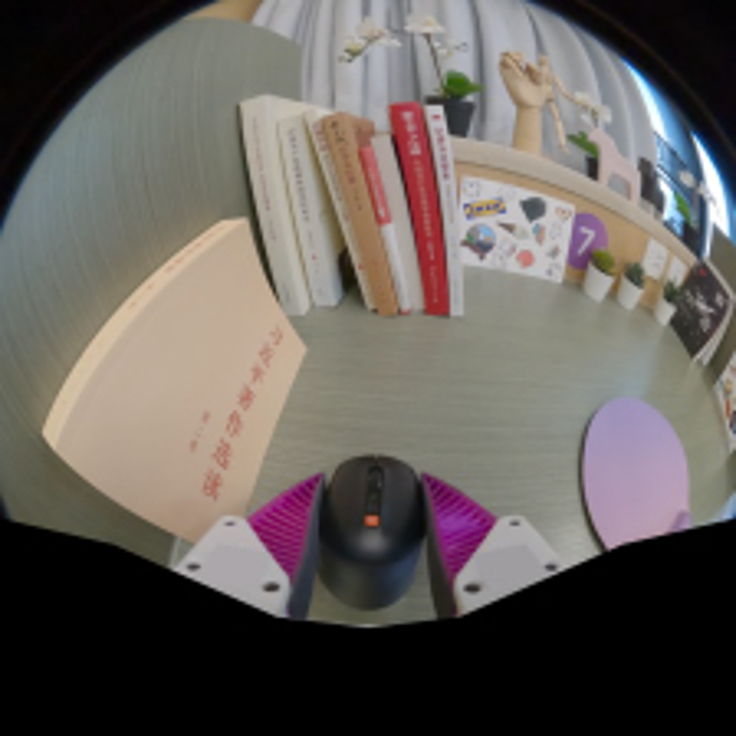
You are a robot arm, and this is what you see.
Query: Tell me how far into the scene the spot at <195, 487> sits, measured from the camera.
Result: 14.1 cm
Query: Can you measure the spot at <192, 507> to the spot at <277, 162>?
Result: 29.3 cm
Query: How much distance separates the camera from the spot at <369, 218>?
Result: 25.6 cm
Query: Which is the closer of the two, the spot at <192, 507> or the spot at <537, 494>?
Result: the spot at <192, 507>
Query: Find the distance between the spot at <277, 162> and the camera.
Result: 21.3 cm
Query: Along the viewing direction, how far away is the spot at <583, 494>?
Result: 17.5 cm
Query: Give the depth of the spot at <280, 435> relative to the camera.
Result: 23.0 cm
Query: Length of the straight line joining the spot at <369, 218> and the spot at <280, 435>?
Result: 21.8 cm
